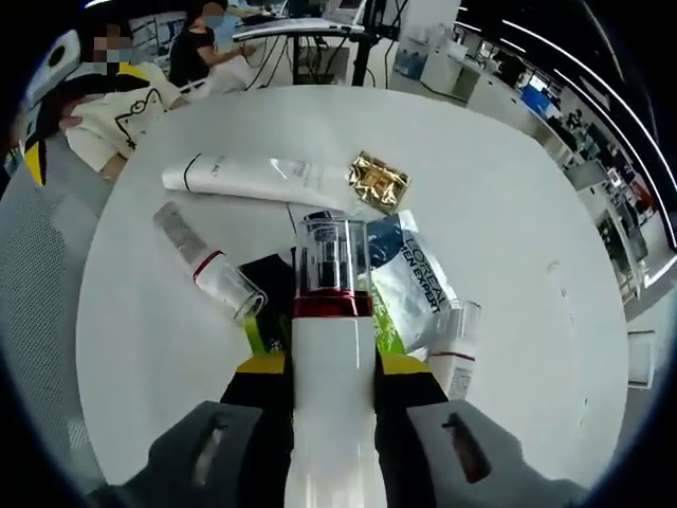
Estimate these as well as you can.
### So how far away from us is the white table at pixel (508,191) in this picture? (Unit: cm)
26.5 cm

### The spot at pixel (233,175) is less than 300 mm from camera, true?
yes

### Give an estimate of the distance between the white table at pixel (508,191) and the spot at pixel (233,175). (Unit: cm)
37.5 cm

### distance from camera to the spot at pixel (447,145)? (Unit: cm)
29.2 cm

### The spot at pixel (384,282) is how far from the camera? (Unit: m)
0.163 m

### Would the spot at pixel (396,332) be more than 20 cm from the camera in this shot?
no

